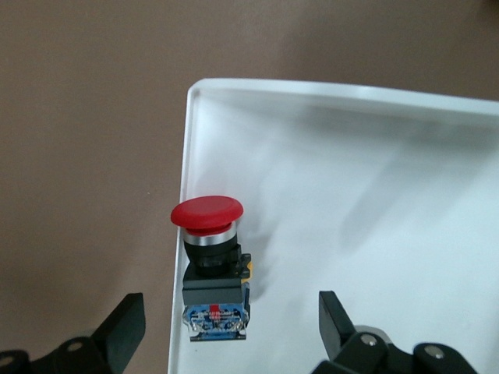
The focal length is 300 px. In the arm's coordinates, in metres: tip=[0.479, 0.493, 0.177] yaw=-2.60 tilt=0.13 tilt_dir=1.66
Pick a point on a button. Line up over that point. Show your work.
Button: at (208, 262)
Spot straight below the gripper: (239, 253)
Offset right in the image ≈ -0.021 m
Offset up in the image ≈ -0.002 m
Image right, in the arm's axes = (cos(yaw), sin(yaw)) = (cos(-2.60), sin(-2.60)) = (-0.857, -0.516)
Image up, in the arm's axes = (-sin(yaw), cos(yaw)) = (0.516, -0.857)
Move = offset right · image right + offset up · image up = -0.021 · (-0.857, -0.516) + (-0.002) · (0.516, -0.857) = (0.017, 0.013) m
Target = tip + move = (0.479, 0.493) + (0.017, 0.013) = (0.496, 0.506) m
Distance to move = √(0.017² + 0.013²) = 0.021 m
Lined up to begin with (within 0.02 m)? 0.021 ≥ 0.02, so no
